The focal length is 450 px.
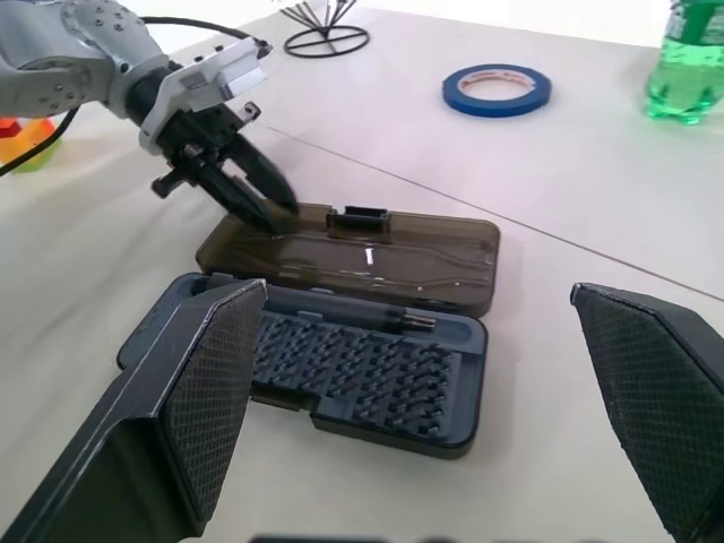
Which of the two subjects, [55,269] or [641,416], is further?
[55,269]

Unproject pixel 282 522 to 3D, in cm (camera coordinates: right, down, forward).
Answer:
(-3.4, 11.6, 20.4)

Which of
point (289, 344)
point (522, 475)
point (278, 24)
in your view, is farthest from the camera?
point (278, 24)

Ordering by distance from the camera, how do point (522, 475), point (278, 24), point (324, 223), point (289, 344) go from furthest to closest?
point (278, 24) > point (324, 223) > point (289, 344) > point (522, 475)

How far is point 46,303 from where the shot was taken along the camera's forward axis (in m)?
0.331

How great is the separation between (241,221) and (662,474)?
31.9 cm

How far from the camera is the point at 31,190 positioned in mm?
458

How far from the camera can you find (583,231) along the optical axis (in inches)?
12.73

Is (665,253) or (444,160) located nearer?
(665,253)

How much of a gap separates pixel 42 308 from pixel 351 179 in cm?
26.6

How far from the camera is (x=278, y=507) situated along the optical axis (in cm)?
20.9

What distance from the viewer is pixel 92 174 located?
46.9cm

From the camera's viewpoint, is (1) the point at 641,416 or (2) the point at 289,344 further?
(2) the point at 289,344

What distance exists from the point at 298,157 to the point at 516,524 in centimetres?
35.9

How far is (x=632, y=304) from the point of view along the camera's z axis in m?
0.080

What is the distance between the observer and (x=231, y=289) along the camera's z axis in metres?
0.090

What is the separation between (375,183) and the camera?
39.7cm

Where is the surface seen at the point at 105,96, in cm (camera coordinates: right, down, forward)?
(-18.2, -12.6, 32.0)

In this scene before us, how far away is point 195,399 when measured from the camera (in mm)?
66

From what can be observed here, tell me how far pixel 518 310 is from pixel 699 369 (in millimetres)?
220

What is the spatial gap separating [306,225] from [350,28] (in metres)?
0.519

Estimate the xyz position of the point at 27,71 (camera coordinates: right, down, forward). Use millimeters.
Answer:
(-205, -124, 276)

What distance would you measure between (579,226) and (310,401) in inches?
9.16
